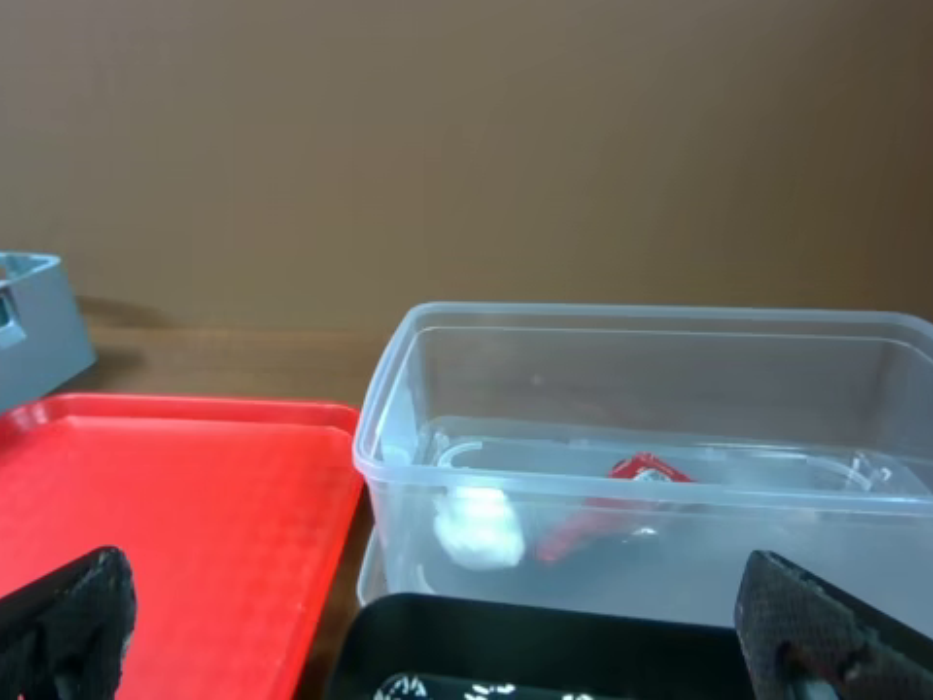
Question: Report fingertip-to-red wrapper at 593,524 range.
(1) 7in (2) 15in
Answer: (1)

